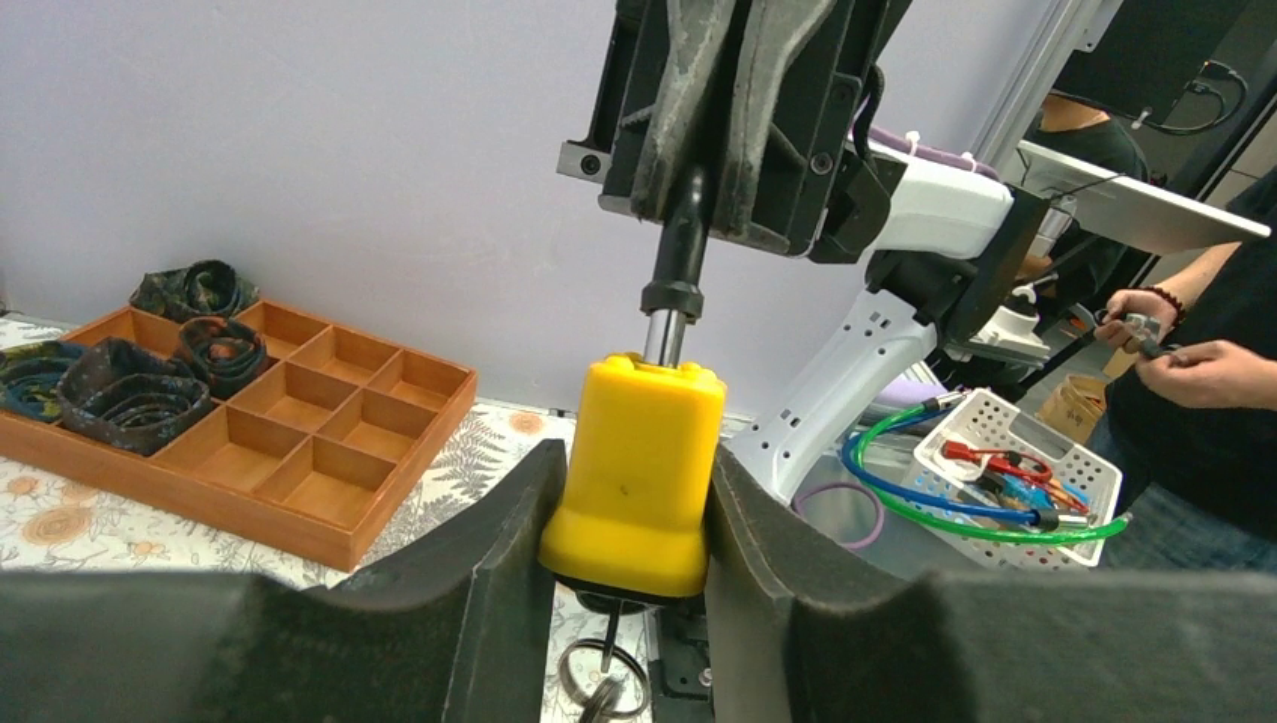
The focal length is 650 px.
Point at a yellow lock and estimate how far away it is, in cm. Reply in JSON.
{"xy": [622, 538], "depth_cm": 10.9}
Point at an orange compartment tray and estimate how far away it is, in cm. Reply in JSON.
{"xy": [294, 467], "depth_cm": 56.2}
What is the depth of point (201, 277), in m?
0.658
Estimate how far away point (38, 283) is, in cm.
70.6
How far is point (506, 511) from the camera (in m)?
0.098
